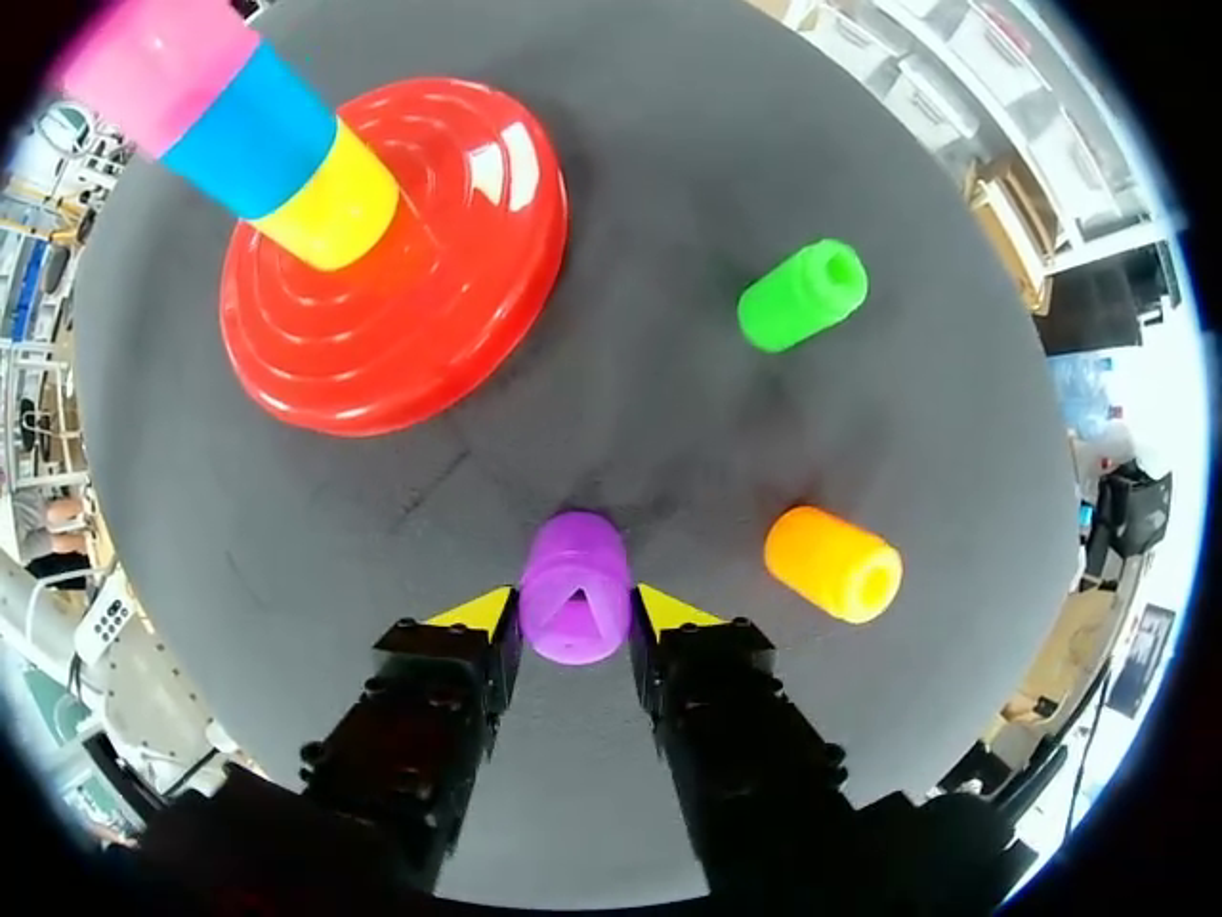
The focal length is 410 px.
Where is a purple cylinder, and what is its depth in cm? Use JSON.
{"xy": [575, 606], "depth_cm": 10.5}
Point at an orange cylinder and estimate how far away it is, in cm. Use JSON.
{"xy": [837, 564], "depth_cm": 10.6}
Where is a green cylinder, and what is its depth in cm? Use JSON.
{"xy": [816, 287], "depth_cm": 9.6}
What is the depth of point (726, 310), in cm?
14.8
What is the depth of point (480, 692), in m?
0.076
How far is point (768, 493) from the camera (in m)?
0.152
